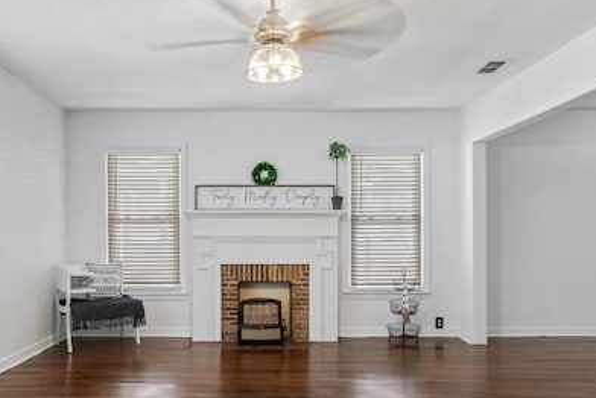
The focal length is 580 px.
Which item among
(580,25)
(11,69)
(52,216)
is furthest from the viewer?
(52,216)

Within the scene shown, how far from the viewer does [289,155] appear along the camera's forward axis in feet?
22.6

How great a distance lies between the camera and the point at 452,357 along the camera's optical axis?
18.6 feet

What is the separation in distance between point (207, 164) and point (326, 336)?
2446 mm

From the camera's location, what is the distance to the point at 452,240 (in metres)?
6.99

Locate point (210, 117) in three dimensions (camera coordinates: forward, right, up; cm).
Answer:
(689, -104, 96)

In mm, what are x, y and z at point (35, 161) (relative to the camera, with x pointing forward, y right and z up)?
(5818, -2694, 380)

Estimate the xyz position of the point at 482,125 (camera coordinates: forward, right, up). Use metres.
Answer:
(6.31, 1.95, 0.77)

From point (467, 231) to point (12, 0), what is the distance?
5111 millimetres

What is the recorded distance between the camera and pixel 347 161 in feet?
22.8

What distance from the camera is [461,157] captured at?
6.98m

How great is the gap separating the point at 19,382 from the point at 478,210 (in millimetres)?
4958

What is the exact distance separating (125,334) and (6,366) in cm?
181

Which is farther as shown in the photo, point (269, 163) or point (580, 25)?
point (269, 163)

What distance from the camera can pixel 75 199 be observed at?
6.72m

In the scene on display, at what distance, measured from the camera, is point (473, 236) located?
6568 millimetres

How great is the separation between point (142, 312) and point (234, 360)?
1.34 meters

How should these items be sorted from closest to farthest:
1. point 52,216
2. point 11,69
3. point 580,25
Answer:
point 580,25
point 11,69
point 52,216

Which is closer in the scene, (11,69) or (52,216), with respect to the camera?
(11,69)

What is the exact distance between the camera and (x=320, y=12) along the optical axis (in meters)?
3.93

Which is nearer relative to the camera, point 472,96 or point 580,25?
point 580,25

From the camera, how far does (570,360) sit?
554cm

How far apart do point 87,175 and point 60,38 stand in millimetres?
2723
